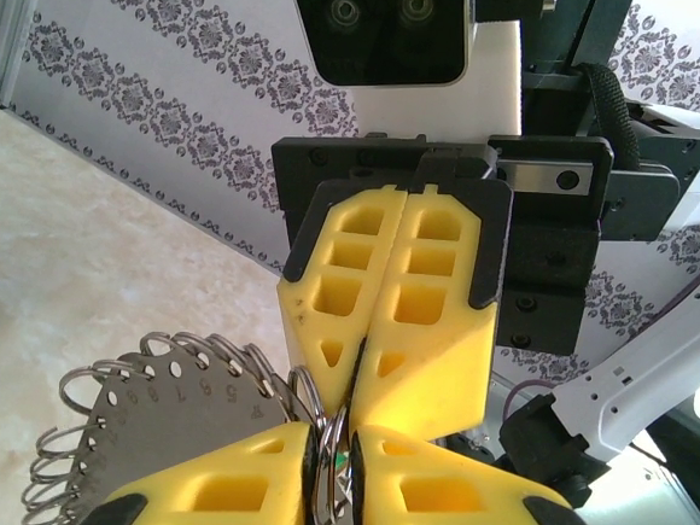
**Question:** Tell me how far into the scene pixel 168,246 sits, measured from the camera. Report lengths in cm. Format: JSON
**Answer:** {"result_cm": 55.5}

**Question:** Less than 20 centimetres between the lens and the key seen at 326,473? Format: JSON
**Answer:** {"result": true}

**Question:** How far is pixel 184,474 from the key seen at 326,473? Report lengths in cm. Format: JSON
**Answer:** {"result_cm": 3.1}

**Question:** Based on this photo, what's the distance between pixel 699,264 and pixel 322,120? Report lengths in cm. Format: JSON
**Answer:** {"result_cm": 58.8}

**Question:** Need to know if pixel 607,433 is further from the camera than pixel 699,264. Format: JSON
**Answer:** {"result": false}

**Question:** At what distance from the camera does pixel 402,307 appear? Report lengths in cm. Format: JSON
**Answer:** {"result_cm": 10.8}

